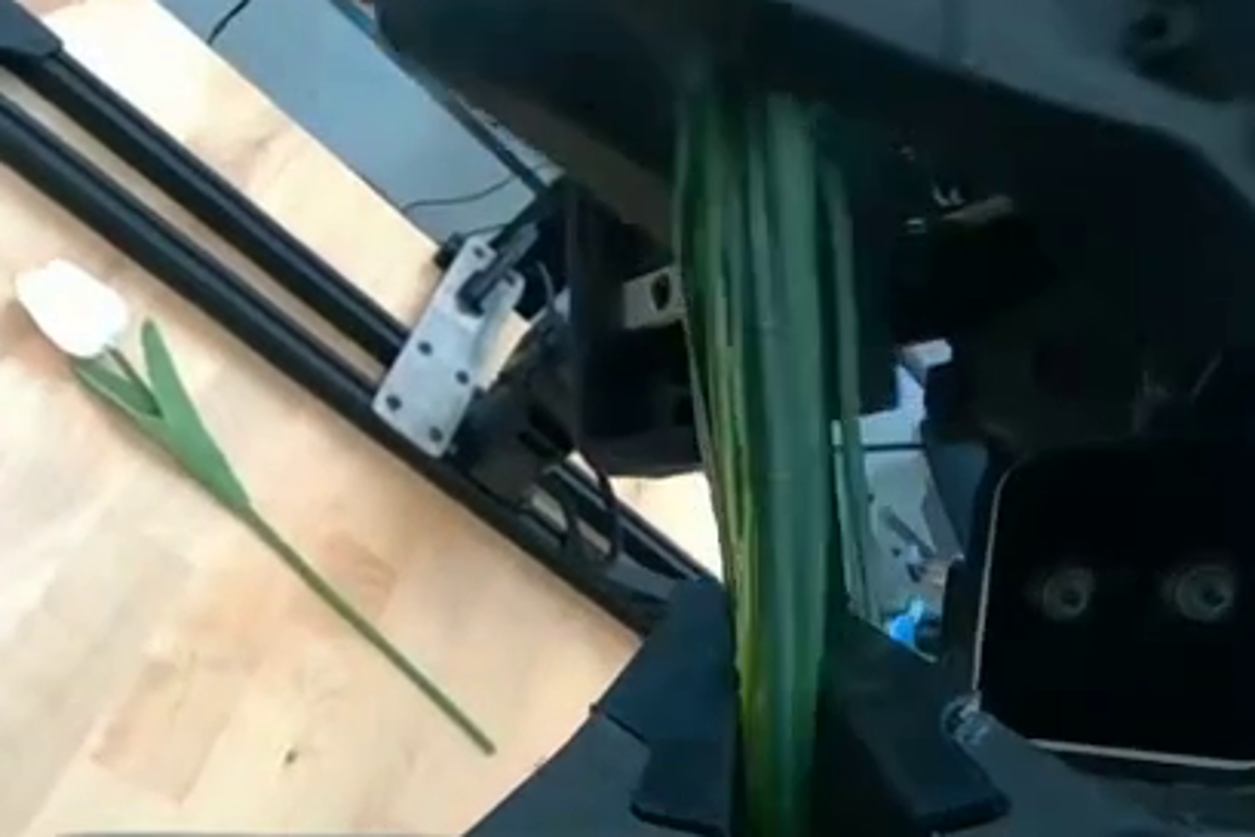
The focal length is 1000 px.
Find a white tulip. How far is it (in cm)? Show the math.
Position in the image: (72, 308)
Endpoints: (35, 268), (113, 346)
Size in the image = √((113 − 35)² + (346 − 268)²) = 110 px
True size ≈ 5.1 cm
Distance = focal length × true size / size in the image = 1000 × 5.1 / 110 = 46.4 cm
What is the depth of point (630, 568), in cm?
65.7
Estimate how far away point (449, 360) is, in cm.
61.9
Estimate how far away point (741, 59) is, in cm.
7.6
